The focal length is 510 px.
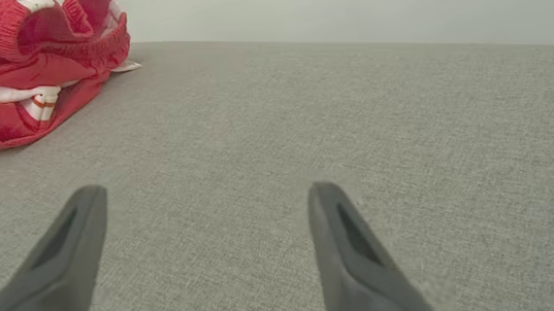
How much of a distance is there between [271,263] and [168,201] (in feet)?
0.262

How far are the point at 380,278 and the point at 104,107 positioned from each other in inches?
14.29

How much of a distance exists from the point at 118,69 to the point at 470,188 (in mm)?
353

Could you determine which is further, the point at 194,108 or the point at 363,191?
the point at 194,108

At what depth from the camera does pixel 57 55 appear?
39.3 cm

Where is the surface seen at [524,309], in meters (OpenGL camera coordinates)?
(0.084, -0.053, -0.177)

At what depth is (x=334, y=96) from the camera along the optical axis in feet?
1.101

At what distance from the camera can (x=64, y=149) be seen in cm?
35.4

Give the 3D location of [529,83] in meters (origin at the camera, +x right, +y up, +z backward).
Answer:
(0.142, 0.040, -0.303)

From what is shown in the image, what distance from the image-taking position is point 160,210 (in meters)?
0.265

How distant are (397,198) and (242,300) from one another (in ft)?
0.278

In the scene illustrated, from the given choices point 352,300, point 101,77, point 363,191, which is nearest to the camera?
point 352,300

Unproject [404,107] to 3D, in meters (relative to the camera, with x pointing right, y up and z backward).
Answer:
(0.074, 0.027, -0.305)

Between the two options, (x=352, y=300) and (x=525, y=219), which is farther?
(x=525, y=219)

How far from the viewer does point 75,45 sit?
40.9 cm

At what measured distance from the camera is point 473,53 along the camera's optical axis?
0.353m

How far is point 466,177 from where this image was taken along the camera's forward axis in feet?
0.785

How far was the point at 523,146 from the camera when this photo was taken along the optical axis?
0.251 metres

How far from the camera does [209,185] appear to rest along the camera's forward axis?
27.3 centimetres

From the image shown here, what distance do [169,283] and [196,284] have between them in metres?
0.014

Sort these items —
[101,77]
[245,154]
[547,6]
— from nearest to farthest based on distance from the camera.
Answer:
1. [245,154]
2. [101,77]
3. [547,6]

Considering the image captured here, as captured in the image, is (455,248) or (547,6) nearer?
(455,248)

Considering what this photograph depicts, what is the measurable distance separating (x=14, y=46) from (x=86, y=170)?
11.3 centimetres
